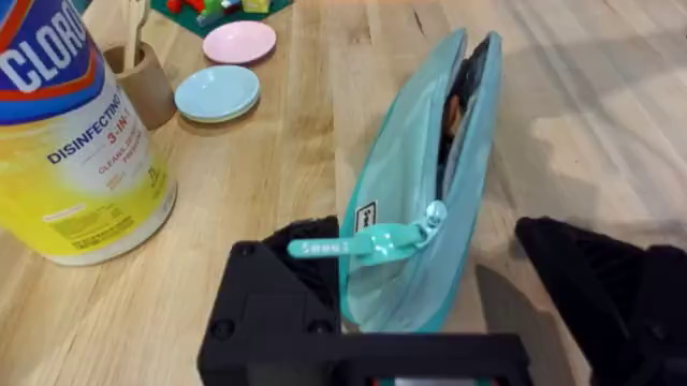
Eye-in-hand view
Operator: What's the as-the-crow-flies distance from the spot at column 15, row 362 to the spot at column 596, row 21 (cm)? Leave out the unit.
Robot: 60.9
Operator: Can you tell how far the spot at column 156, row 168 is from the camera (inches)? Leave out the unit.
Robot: 10.9
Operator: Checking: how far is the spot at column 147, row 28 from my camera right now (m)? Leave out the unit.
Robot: 0.472
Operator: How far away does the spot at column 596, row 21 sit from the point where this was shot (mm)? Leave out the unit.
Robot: 442
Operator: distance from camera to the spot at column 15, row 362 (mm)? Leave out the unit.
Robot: 240
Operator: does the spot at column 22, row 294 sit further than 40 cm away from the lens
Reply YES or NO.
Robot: NO
